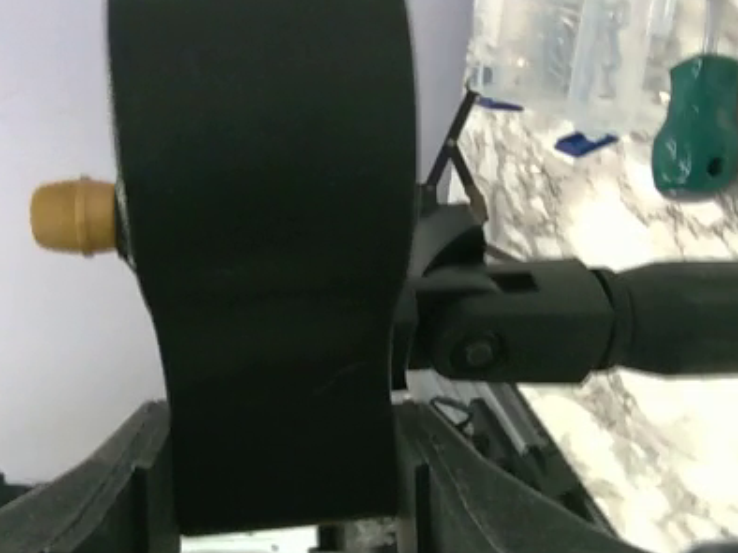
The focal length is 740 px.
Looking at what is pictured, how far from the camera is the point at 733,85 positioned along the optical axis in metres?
0.32

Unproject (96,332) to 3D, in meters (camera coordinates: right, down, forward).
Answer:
(-0.280, 0.058, 0.739)

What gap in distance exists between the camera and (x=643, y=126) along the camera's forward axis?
38.0cm

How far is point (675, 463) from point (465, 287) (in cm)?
28.4

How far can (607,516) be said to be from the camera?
429mm

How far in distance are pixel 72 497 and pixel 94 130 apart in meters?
0.62

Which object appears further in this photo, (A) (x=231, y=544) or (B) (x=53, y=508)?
(A) (x=231, y=544)

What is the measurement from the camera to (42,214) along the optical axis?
42.5 cm

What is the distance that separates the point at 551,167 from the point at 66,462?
24.42 inches

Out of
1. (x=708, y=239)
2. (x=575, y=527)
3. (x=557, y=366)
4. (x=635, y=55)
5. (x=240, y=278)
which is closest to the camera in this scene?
(x=575, y=527)

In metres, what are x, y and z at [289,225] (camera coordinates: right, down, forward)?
(-0.011, -0.007, 0.101)

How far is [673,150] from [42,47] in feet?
1.71

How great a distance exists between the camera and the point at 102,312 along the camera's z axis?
28.70 inches

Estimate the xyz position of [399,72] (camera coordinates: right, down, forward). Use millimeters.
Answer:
(4, -26, 97)

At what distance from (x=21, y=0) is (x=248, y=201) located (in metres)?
0.61

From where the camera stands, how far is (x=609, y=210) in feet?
1.41

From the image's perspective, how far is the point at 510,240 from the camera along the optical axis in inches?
22.20

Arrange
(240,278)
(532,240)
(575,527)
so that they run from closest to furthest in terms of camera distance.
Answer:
1. (575,527)
2. (240,278)
3. (532,240)

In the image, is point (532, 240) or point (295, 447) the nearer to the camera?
point (295, 447)

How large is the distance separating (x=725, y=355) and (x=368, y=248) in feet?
0.27

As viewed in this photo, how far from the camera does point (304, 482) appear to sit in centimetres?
12.3

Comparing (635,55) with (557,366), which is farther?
(635,55)

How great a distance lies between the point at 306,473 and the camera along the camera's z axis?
12.3 cm
